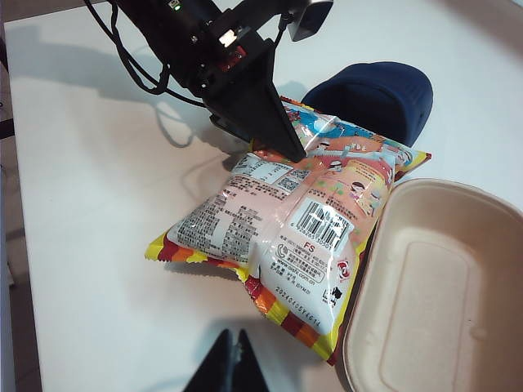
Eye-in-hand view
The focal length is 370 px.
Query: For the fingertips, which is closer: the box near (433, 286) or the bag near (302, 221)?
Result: Nearer: the bag
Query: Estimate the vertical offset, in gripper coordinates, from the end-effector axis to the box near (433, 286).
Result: 132 mm down
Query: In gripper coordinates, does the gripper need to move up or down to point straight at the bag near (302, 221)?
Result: Down
